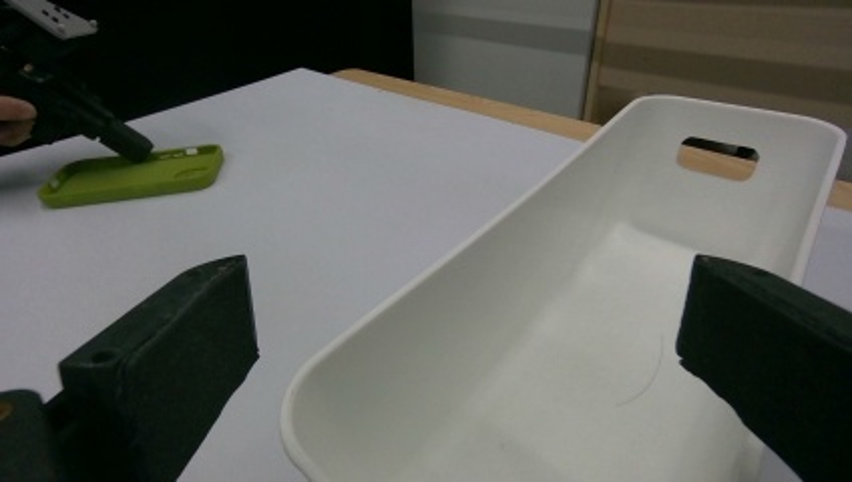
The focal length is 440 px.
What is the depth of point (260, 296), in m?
0.279
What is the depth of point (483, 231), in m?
0.163
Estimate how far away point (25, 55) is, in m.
0.373
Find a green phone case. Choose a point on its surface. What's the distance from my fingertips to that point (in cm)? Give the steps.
Where the fingertips would meet: pixel (459, 266), depth ≈ 11.2 cm
Green phone case: pixel (105, 179), depth ≈ 41.6 cm
Ahead = object depth − fingertip depth = 41.6 − 11.2 = 30.4 cm
Right of the fingertips ≈ -31.6 cm
Down from the fingertips ≈ -6.5 cm
Straight-line distance = √(ahead² + right² + down²) = √(30.4² + (-31.6)² + (-6.5)²) = 44.3 cm
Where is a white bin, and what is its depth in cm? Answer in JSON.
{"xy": [507, 376], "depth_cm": 21.8}
